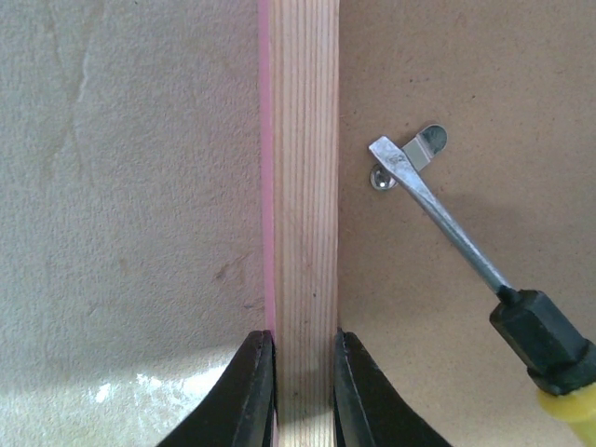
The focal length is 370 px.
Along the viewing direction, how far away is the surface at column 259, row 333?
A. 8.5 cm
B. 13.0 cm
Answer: A
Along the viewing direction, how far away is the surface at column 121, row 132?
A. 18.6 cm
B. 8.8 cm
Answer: B
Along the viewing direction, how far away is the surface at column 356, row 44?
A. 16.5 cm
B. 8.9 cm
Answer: B
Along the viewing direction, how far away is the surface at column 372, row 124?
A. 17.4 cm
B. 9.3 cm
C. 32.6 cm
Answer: B
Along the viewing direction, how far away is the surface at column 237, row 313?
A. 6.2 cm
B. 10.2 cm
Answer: B
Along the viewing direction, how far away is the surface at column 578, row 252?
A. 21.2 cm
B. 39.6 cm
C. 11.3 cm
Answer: C
